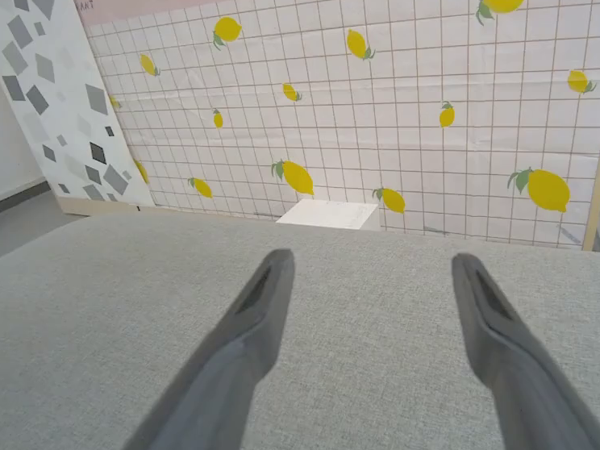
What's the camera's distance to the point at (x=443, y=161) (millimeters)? 824
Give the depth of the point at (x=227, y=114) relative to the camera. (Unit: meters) 1.056
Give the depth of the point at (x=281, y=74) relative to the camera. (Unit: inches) 36.2
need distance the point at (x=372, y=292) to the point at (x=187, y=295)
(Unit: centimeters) 16.0
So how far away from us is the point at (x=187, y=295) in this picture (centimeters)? 36.1
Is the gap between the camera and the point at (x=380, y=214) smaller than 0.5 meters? nope
